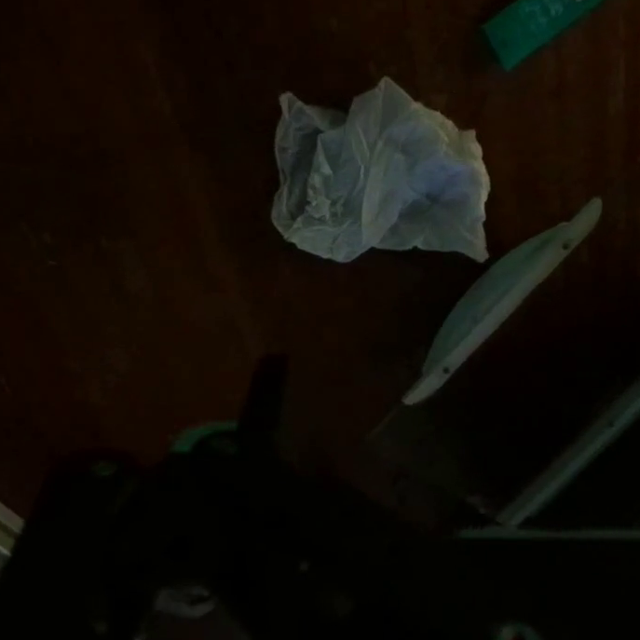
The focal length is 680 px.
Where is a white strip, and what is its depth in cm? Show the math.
Location: (497, 291)
Edge pixels: (478, 278), (512, 311)
Size in pixels = √((512 - 478)² + (311 - 278)²) = 47 px
Real size ≈ 3.4 cm
Distance = focal length · real size / size in pixels = 680 · 3.4 / 47 = 49.2 cm
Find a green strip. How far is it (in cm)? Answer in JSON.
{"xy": [552, 16], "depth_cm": 42.4}
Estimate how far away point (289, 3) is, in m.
0.396
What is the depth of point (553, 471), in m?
0.553
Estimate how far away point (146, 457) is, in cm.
51.9
